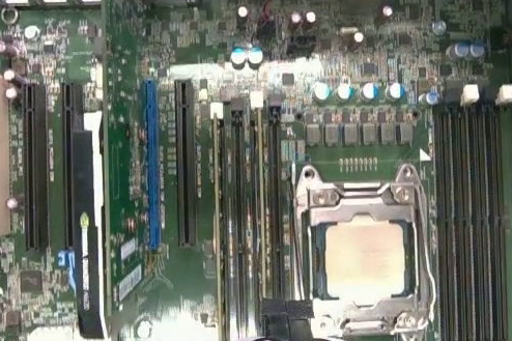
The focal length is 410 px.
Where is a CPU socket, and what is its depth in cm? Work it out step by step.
Location: (368, 283)
Edges: (364, 182), (364, 335)
Span in the image = 335 − 182 = 153 px
Physical span ≈ 8.4 cm
Depth = focal length × physical span / span in the image = 410 × 8.4 / 153 = 22.5 cm
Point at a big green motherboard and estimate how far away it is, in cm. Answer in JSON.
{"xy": [204, 162], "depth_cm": 22.8}
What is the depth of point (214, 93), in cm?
22.9
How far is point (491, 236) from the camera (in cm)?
23.2
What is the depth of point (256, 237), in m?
0.227
